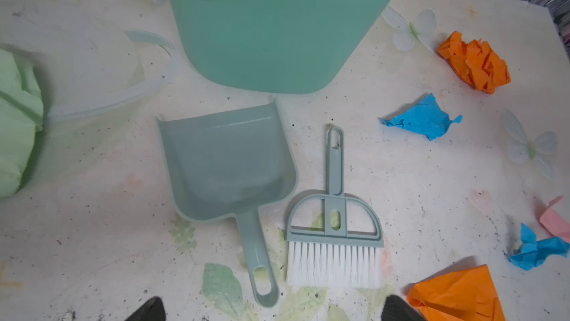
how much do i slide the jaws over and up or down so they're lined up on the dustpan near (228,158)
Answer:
left 4.7 centimetres / up 0.1 centimetres
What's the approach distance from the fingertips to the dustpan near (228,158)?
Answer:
16.6 centimetres
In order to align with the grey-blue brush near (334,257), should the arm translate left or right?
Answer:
right
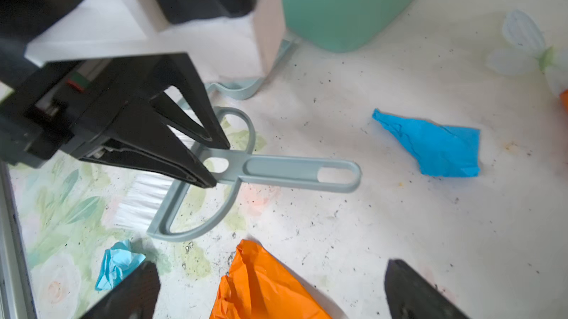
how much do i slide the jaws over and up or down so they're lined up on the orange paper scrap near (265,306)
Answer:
left 0.4 centimetres / down 13.6 centimetres
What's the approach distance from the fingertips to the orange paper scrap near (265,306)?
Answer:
6.6 centimetres
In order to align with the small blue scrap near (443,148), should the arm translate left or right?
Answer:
right
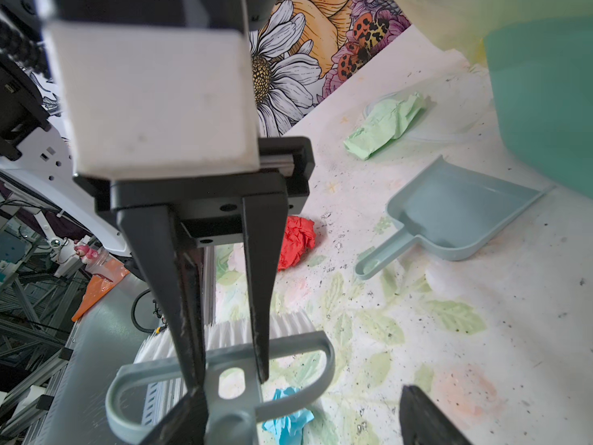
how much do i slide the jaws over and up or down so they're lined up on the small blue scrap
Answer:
left 1.6 centimetres / down 18.3 centimetres
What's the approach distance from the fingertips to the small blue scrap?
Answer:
10.4 centimetres
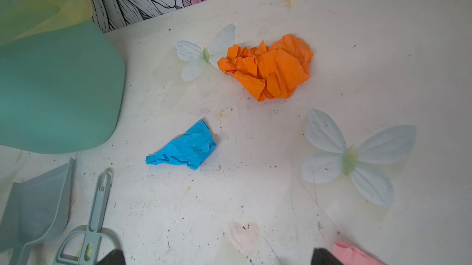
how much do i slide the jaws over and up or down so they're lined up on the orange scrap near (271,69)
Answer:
right 7.3 centimetres / up 5.7 centimetres
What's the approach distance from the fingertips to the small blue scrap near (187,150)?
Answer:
17.4 centimetres
